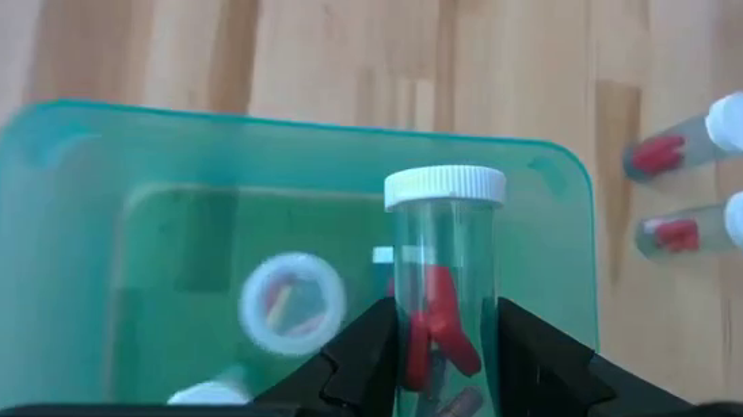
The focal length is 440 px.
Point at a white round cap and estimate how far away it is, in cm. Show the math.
Position in the image: (738, 119)
Edge pixels: (737, 92), (737, 152)
Apparent size = 152 - 92 = 60 px
True size ≈ 2.7 cm
Depth = focal length · true size / apparent size = 440 · 2.7 / 60 = 19.8 cm
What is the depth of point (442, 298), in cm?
8.7
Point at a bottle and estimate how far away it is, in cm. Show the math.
Position in the image: (442, 199)
Edge pixels: (399, 323), (496, 323)
Apparent size = 496 - 399 = 97 px
True size ≈ 2.0 cm
Depth = focal length · true size / apparent size = 440 · 2.0 / 97 = 9.1 cm
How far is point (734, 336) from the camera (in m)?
0.26
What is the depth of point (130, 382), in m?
0.18
